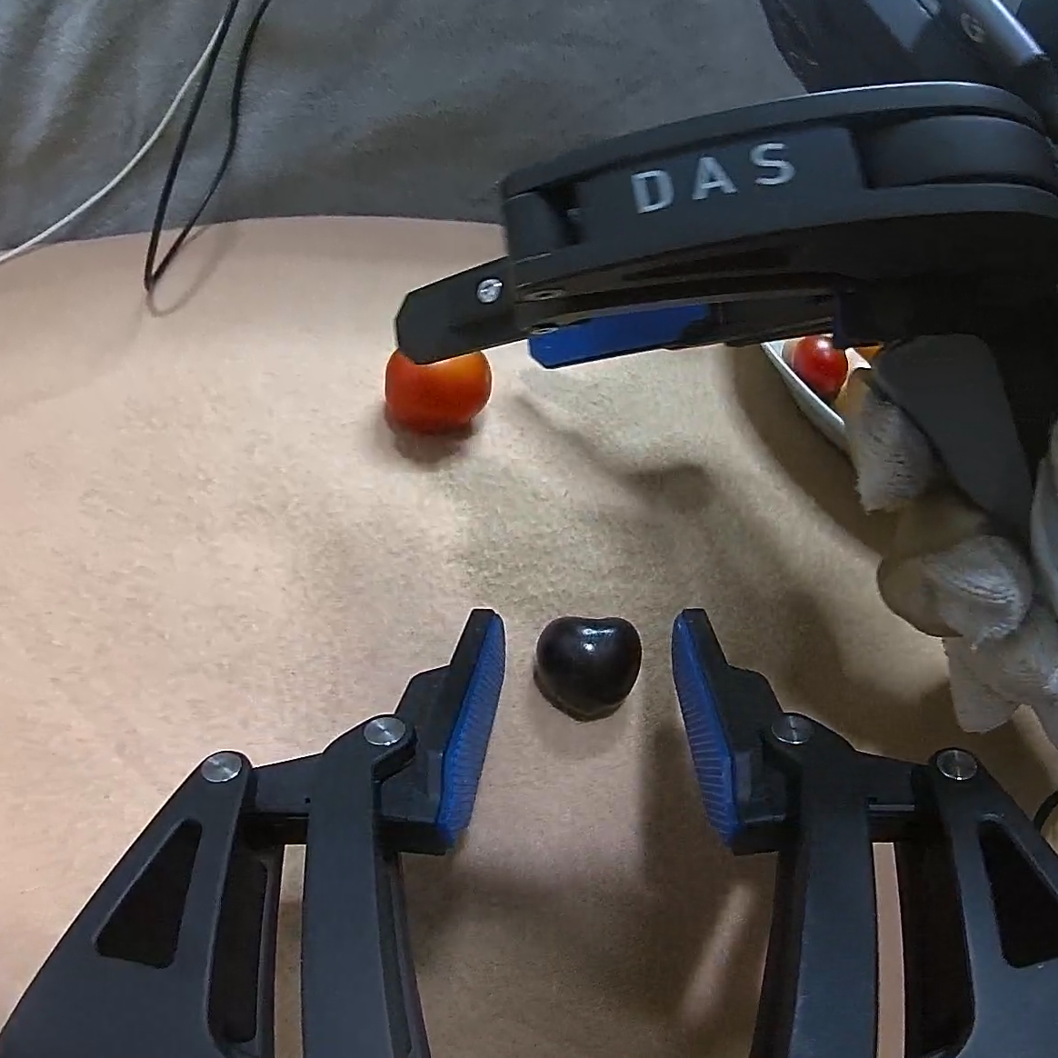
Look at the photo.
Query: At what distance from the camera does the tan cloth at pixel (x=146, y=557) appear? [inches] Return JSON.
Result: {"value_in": 4.4}
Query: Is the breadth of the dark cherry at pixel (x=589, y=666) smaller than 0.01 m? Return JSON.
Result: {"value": false}
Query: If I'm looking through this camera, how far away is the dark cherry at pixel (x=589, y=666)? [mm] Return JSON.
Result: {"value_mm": 119}
